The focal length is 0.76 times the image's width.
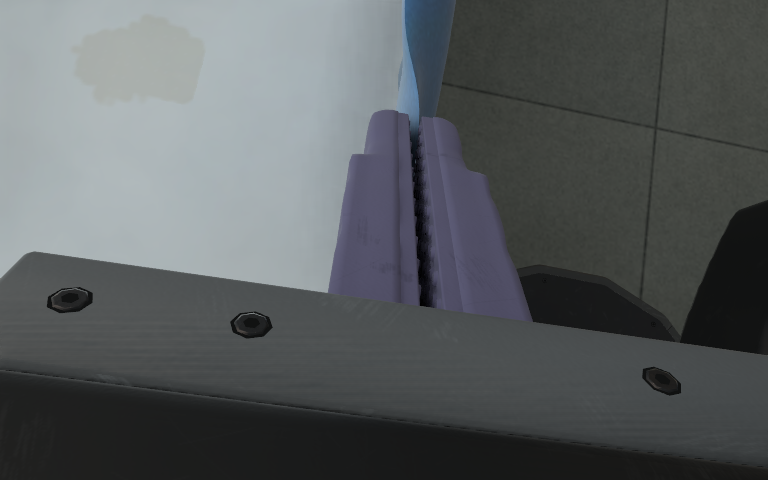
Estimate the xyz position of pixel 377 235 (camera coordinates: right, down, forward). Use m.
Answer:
(-0.001, -0.001, 0.112)

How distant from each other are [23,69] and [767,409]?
34.5cm

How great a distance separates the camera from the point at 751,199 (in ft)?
4.318

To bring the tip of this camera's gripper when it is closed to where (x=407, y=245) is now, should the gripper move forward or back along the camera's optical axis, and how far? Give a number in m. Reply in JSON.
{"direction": "back", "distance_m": 0.071}

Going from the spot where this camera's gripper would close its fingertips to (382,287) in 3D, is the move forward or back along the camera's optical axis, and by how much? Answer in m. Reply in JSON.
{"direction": "back", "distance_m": 0.086}

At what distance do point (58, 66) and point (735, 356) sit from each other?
330 mm

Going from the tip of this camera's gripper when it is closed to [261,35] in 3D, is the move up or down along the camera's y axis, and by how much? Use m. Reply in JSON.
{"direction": "up", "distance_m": 0.083}

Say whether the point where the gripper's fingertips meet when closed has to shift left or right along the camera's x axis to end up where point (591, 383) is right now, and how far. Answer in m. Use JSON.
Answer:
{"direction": "right", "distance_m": 0.017}

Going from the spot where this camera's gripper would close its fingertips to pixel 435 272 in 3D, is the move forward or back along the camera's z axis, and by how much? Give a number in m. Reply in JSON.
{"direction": "back", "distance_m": 0.076}

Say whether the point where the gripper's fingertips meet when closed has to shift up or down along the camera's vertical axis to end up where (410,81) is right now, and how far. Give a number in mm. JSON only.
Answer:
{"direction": "up", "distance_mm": 21}

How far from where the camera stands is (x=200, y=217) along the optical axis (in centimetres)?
29.8

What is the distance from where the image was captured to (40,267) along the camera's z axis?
0.072 m

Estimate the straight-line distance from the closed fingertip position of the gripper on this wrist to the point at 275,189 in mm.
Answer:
137

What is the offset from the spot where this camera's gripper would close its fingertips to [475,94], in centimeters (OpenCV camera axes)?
(19.4, -29.2, 111.6)

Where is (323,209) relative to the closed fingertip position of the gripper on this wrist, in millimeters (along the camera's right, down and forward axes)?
(-39, 12, 122)

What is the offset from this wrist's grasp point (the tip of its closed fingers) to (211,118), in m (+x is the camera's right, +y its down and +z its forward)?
(-0.097, -0.036, 0.125)

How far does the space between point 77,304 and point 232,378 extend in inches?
0.82

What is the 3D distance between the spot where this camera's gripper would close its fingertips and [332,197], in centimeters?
12.8

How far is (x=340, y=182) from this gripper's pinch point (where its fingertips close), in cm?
12.9

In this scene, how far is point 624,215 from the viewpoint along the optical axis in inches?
50.41
